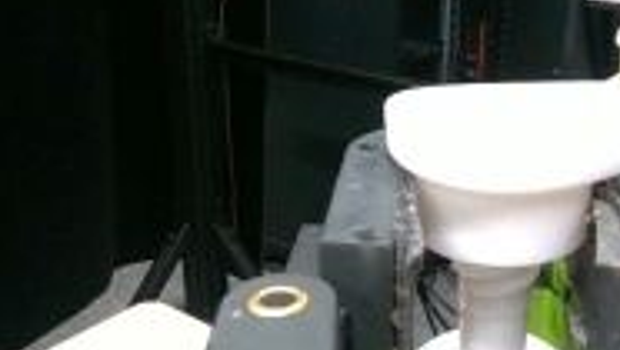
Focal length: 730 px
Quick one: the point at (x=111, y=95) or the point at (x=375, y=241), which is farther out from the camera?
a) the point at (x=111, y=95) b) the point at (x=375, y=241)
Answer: a
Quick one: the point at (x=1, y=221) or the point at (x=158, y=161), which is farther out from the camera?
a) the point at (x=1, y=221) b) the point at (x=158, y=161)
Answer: b
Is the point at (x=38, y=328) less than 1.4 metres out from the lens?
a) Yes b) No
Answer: b
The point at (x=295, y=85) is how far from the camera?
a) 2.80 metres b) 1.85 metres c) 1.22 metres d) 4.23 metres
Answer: b
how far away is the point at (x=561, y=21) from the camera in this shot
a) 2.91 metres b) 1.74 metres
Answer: b
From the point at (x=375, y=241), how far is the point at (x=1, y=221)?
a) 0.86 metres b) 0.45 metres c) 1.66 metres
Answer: c
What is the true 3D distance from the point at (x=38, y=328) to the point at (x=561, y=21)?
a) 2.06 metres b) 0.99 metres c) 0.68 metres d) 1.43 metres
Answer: d
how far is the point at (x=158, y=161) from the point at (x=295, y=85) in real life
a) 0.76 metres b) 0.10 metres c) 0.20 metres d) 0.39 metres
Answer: d
